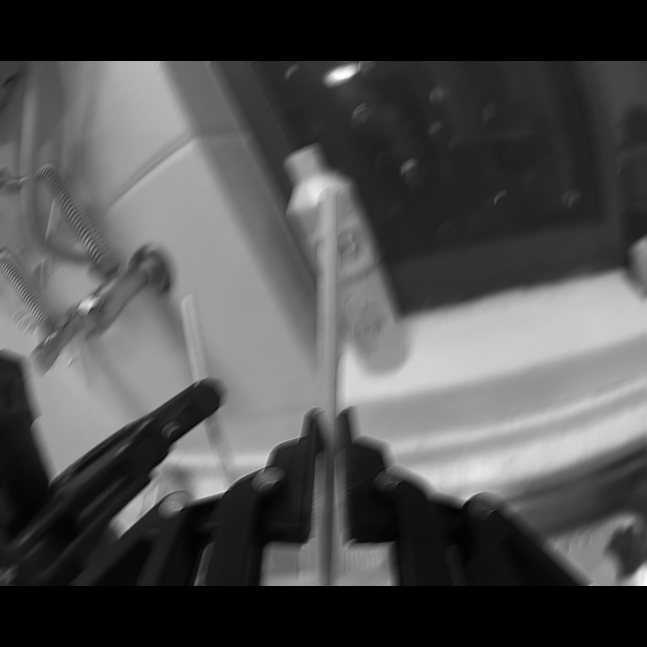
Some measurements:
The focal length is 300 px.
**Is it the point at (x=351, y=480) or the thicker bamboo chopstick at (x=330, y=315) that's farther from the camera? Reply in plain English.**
Of the two, the point at (x=351, y=480) and the thicker bamboo chopstick at (x=330, y=315), the farther is the thicker bamboo chopstick at (x=330, y=315).

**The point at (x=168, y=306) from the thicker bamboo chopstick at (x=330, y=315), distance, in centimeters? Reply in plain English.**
The Euclidean distance from the point at (x=168, y=306) to the thicker bamboo chopstick at (x=330, y=315) measures 23.6 cm.

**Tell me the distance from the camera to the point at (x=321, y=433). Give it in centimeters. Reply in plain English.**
The z-distance from the camera to the point at (x=321, y=433) is 11.0 cm.

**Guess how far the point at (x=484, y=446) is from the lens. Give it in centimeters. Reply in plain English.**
The estimated depth of the point at (x=484, y=446) from the camera is 31.1 cm.

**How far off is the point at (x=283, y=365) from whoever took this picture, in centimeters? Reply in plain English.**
By my estimate, the point at (x=283, y=365) is 30.3 cm from the camera.

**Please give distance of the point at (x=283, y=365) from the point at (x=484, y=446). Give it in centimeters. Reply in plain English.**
A string stretched from the point at (x=283, y=365) to the point at (x=484, y=446) would measure 26.2 cm.

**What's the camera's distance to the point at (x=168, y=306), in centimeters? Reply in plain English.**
From the lens, the point at (x=168, y=306) is about 28.1 cm away.

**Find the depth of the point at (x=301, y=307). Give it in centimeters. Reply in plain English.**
The distance from the camera to the point at (x=301, y=307) is 30.4 cm.

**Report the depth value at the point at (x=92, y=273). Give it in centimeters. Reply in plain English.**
By my estimate, the point at (x=92, y=273) is 26.9 cm from the camera.

